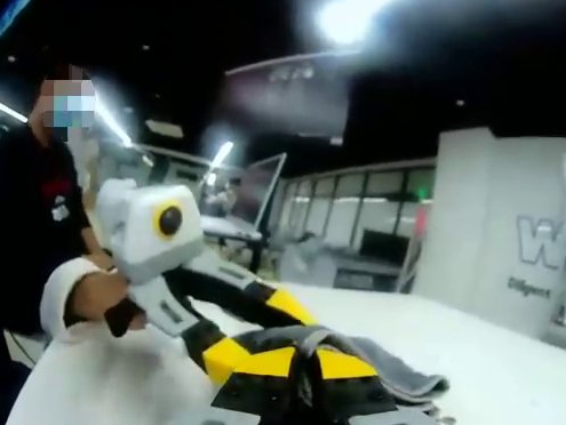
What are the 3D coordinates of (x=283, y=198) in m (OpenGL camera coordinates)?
(0.001, 0.376, -6.397)

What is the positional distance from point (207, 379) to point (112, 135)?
552.3cm

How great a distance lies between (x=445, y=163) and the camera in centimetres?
239.0

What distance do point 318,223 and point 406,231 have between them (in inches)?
95.65

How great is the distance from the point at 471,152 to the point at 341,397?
3.018 metres

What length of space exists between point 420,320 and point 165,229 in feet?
2.257

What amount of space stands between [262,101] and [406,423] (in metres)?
0.862

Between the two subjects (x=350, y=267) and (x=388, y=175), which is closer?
(x=350, y=267)

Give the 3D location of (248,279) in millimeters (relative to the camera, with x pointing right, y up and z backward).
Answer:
(-27, -52, -183)

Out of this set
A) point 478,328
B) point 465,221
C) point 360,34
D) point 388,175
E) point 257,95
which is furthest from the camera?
point 388,175

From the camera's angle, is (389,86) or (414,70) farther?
(389,86)

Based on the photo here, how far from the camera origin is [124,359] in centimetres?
18.1

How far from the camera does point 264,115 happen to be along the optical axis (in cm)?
75.9

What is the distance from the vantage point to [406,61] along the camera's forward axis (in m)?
1.773

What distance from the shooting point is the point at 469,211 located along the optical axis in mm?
2003

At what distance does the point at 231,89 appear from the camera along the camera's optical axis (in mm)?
877

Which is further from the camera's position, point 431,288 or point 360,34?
point 431,288

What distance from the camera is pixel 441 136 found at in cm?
249.8

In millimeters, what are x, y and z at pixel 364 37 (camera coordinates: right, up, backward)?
(682, 1602, -1670)

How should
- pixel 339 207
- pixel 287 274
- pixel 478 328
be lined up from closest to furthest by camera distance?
pixel 478 328
pixel 287 274
pixel 339 207

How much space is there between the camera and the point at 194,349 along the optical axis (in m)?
0.114

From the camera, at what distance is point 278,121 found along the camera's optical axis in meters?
0.725

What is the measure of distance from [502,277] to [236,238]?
8.265ft
